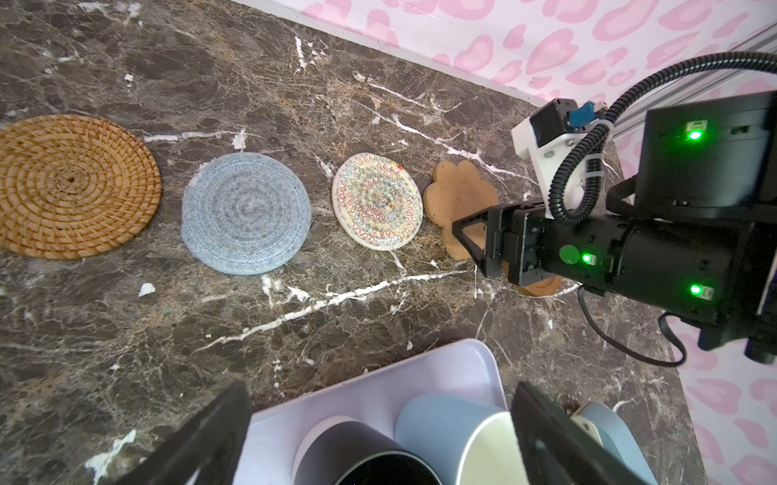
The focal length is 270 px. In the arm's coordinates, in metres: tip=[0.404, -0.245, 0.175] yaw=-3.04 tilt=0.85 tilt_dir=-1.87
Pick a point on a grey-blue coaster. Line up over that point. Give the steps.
Grey-blue coaster: at (247, 203)
Going straight down, the gripper lands at: (299, 359)
Offset right in the picture: about -0.056 m
Offset up in the picture: about 0.125 m
Picture right, in the arm's axes = (cos(yaw), sin(yaw)) = (cos(-3.04), sin(-3.04)) = (-0.995, -0.101)
Picture up, in the arm's axes = (-sin(yaw), cos(yaw)) = (0.101, -0.995)
Move = offset right * picture right + offset up * picture up = -0.056 * (-0.995, -0.101) + 0.125 * (0.101, -0.995) = (0.068, -0.119) m
Target = tip + move = (0.404, -0.245) + (0.068, -0.119) = (0.472, -0.364) m
Length of the move = sqrt(0.068^2 + (-0.119)^2) = 0.137 m
Lined up to begin with (within 0.02 m)? 0.137 >= 0.02, so no
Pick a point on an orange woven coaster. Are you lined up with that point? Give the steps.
Orange woven coaster: at (79, 172)
Going straight down, the gripper lands at: (299, 359)
Offset right in the picture: about -0.171 m
Offset up in the picture: about 0.130 m
Picture right, in the arm's axes = (cos(yaw), sin(yaw)) = (cos(-3.04), sin(-3.04)) = (-0.995, -0.101)
Picture up, in the arm's axes = (-sin(yaw), cos(yaw)) = (0.101, -0.995)
Move = offset right * picture right + offset up * picture up = -0.171 * (-0.995, -0.101) + 0.130 * (0.101, -0.995) = (0.183, -0.112) m
Target = tip + move = (0.404, -0.245) + (0.183, -0.112) = (0.587, -0.357) m
Length of the move = sqrt(0.183^2 + (-0.112)^2) = 0.215 m
Lined up (within 0.02 m)? 0.215 >= 0.02, so no
